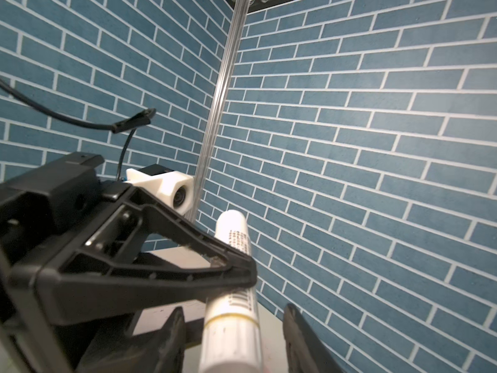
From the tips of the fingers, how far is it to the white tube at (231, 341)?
1.5 centimetres

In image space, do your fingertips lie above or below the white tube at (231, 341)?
above

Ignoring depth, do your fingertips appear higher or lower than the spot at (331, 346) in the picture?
higher

